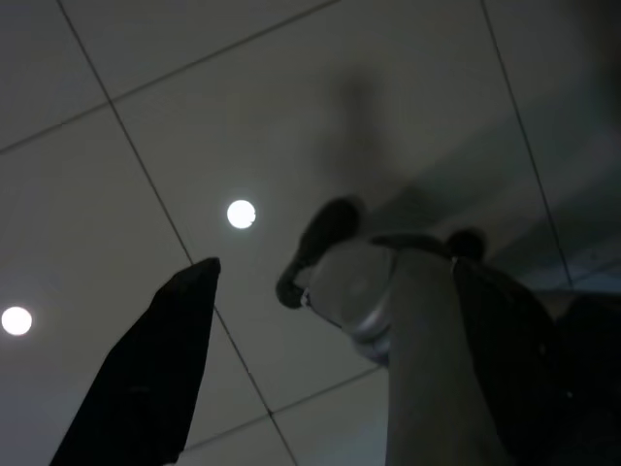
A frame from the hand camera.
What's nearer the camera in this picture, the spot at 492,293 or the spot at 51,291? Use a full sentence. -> Looking at the spot at 492,293 and the spot at 51,291, what sits nearer the lens is the spot at 492,293.
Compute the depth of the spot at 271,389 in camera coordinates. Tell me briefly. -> The scene depth at the spot at 271,389 is 62.6 cm.
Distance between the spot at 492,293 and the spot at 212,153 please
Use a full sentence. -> Measured point to point, the spot at 492,293 and the spot at 212,153 are 52.9 cm apart.
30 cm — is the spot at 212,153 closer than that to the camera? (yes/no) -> no
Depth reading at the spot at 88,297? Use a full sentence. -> The camera sees the spot at 88,297 at a depth of 58.8 cm.
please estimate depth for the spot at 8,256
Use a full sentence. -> The estimated depth of the spot at 8,256 from the camera is 57.5 cm.
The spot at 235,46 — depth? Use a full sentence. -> The distance from the camera to the spot at 235,46 is 55.5 cm.
